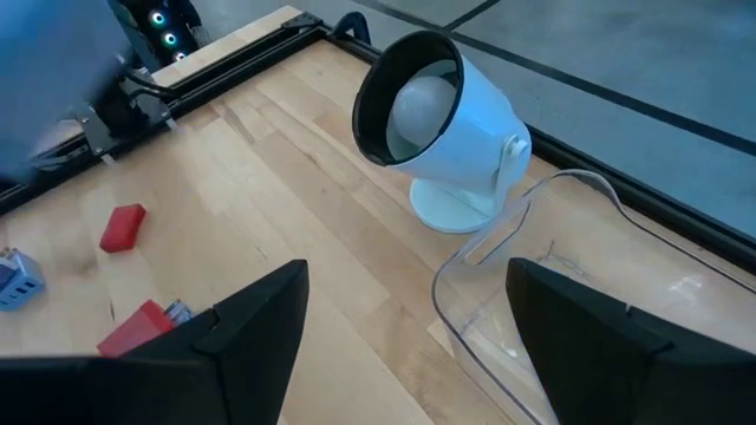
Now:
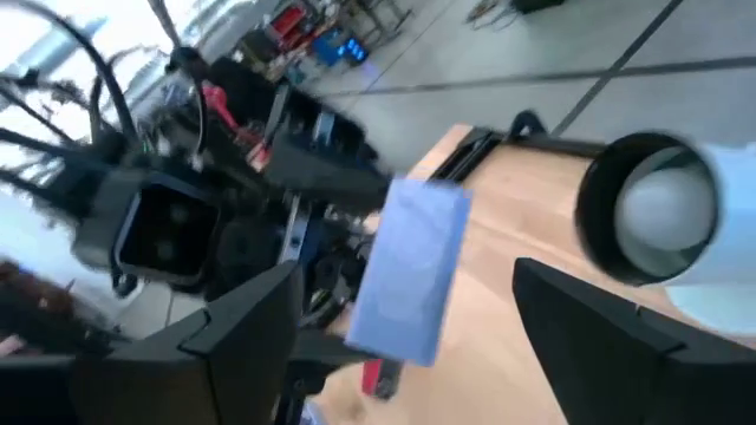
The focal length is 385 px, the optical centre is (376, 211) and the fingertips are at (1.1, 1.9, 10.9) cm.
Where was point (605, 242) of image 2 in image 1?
[372, 130]
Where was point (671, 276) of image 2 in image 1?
[405, 160]
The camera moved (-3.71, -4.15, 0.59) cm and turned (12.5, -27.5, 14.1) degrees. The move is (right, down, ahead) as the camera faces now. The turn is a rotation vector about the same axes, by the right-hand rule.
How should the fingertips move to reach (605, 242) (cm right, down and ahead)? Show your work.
In image 1: (372, 130)
Lens distortion: small
Corrected for the turn = (372, 130) rotated by (-12.5, 27.5, -14.1) degrees = (556, 191)
Parallax in y = 191 − 242 = -51 px
Pixels from centre = 191 − 211 = -20 px
Depth = (focal length × move down − pixels from centre × move ahead) ÷ parallax = (385 × (-4.15) − (-20) × 0.59) ÷ (-51) = (-1597.75 − (-11.8)) ÷ (-51) = -1585.95 ÷ (-51) = 31.1 cm
Right of the camera ≈ 18.7 cm
Down from the camera ≈ 2.6 cm
From the fingertips = (right, down, depth) − fingertips = (18.7, 2.6, 31.1) − (1.1, 1.9, 10.9) = (17.6, 0.7, 20.2) cm
Would closing now pinch that exact spot? no
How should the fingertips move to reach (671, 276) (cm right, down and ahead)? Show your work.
In image 1: (405, 160)
Lens distortion: small
Corrected for the turn = (405, 160) rotated by (-12.5, 27.5, -14.1) degrees = (607, 212)
Parallax in x = 607 − 671 = -64 px
Pixels from centre = 607 − 376 = 231 px
Depth = (focal length × move right − pixels from centre × move ahead) ÷ parallax = (385 × (-3.71) − 231 × 0.59) ÷ (-64) = (-1428.35 − 136.29) ÷ (-64) = -1564.64 ÷ (-64) = 24.4 cm
Right of the camera ≈ 19.0 cm
Down from the camera ≈ 4.2 cm
From the fingertips = (right, down, depth) − fingertips = (19.0, 4.2, 24.4) − (1.1, 1.9, 10.9) = (17.9, 2.3, 13.5) cm
Would closing now pinch that exact spot? no
